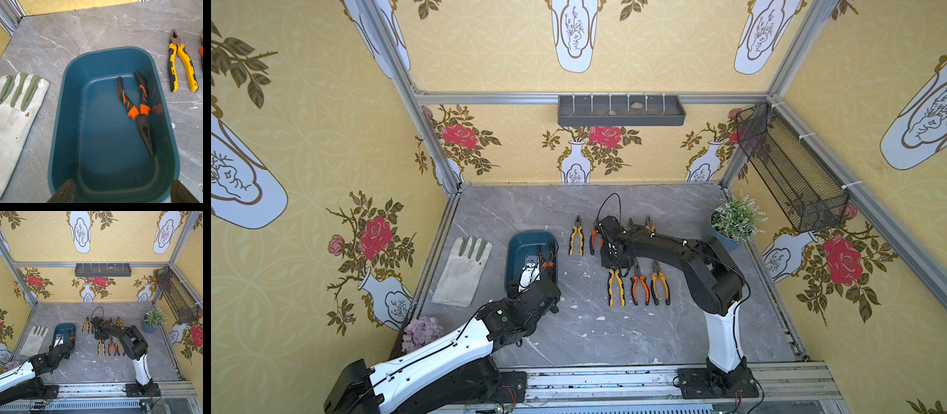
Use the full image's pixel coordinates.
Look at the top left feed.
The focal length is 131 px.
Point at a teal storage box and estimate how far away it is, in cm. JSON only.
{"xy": [61, 121], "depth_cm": 20.1}
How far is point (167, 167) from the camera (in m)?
0.18
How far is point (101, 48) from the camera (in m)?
0.35
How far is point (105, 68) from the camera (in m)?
0.28
